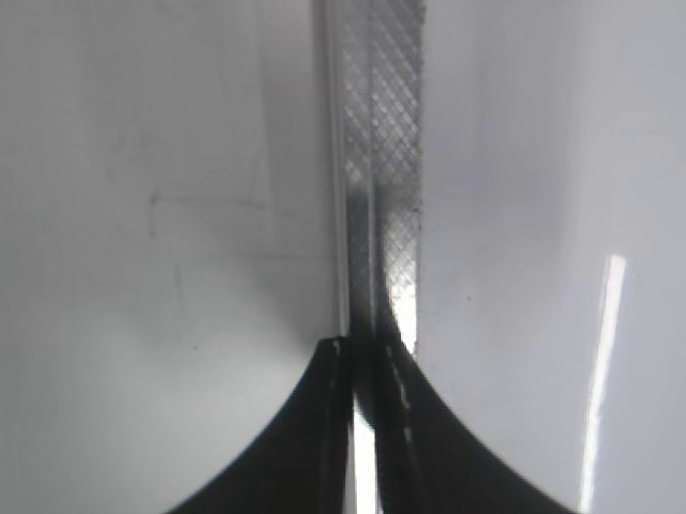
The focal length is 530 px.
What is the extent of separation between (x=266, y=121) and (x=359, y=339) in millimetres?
51

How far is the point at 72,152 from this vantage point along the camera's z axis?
0.342 ft

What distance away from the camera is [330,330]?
12.5 centimetres

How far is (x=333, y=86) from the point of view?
0.346ft

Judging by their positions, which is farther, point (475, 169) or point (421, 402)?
point (475, 169)

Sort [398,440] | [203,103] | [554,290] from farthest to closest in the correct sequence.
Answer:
[554,290] → [203,103] → [398,440]

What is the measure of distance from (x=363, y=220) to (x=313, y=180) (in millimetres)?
14

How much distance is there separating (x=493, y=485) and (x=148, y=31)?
9.5 centimetres

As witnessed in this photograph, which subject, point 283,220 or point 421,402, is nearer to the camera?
point 421,402

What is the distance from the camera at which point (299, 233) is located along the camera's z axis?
116mm

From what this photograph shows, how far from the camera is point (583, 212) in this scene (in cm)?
12.0

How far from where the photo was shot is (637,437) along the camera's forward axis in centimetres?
14.5

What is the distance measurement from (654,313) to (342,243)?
81 millimetres

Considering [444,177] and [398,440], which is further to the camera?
[444,177]

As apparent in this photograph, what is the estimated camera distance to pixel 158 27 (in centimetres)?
9.9

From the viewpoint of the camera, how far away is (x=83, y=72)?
10.0cm

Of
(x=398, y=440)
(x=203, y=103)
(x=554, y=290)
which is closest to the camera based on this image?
(x=398, y=440)

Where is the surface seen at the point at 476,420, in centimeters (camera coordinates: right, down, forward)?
(3.4, 4.6, 13.6)

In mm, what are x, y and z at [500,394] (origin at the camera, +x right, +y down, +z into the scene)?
(40, 39, 134)

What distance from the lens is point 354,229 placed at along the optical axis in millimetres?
112

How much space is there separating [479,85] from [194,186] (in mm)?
62

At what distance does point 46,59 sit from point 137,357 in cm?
6.4

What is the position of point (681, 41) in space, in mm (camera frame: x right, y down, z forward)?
(70, -41, 111)
